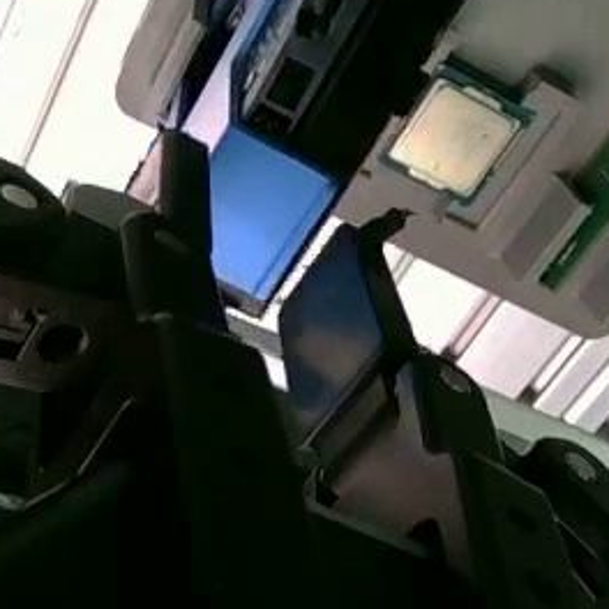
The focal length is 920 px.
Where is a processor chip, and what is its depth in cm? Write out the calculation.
Location: (460, 132)
Edges: (425, 182), (485, 94)
Span in the image = sqrt((485 - 425)^2 + (182 - 94)^2) = 107 px
Real span: about 3.3 cm
Distance from the camera = focal length * real span / span in the image = 920 * 3.3 / 107 = 28.4 cm
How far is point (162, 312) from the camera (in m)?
0.100
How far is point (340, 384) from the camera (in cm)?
13.0
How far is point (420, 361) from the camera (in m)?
0.123
